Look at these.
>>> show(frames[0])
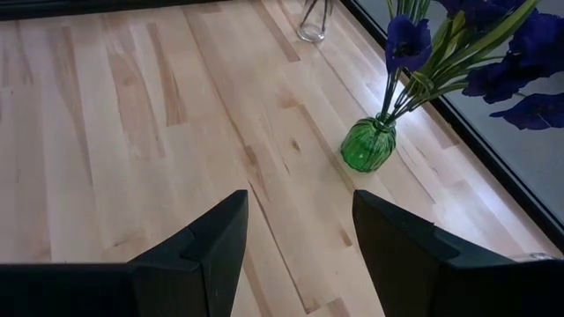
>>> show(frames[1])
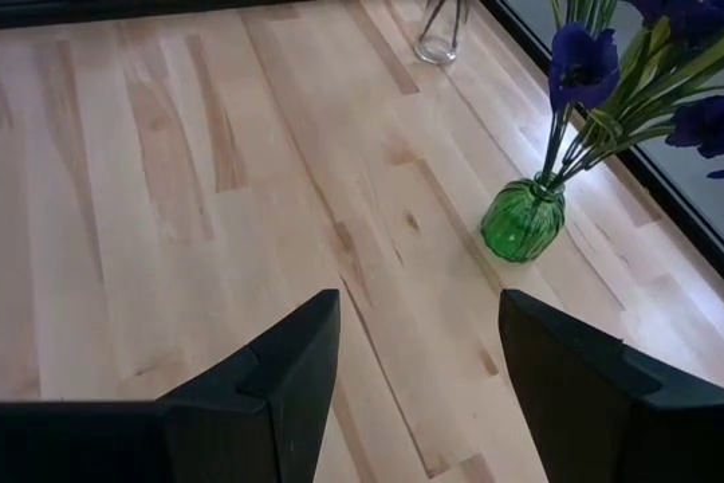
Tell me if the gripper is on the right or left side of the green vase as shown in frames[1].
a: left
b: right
a

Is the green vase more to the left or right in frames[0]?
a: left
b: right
b

